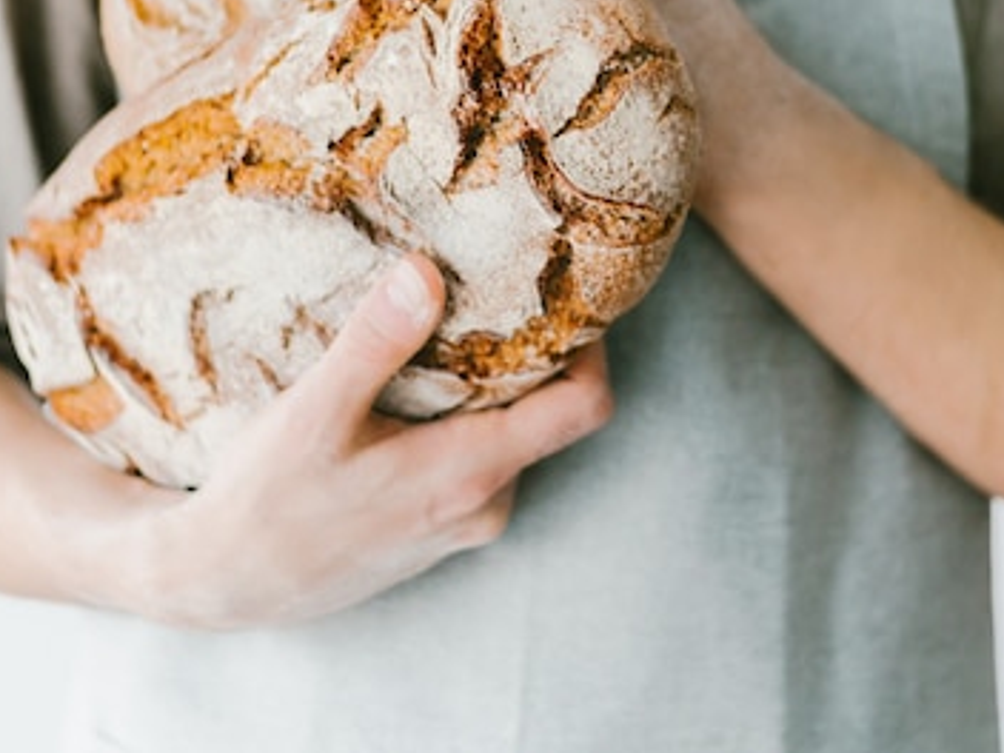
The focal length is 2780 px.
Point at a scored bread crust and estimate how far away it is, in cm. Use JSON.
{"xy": [332, 149], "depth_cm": 97.2}
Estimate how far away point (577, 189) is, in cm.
95.3
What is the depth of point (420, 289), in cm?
96.6
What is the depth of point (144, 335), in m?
1.023
